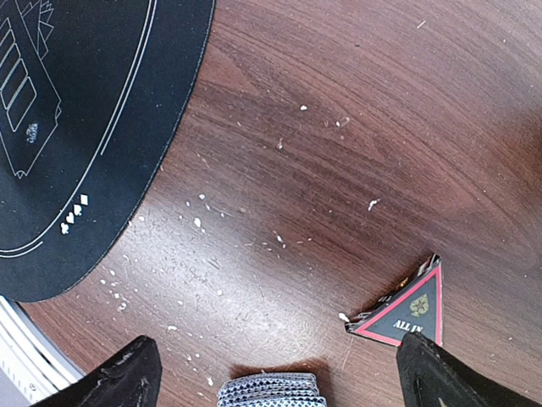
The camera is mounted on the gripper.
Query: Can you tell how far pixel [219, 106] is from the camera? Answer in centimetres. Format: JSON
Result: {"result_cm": 16.4}
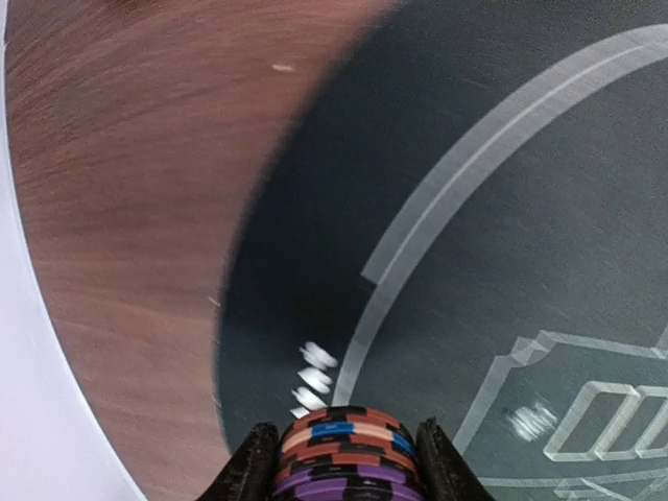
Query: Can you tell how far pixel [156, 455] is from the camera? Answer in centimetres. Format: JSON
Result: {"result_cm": 16.3}
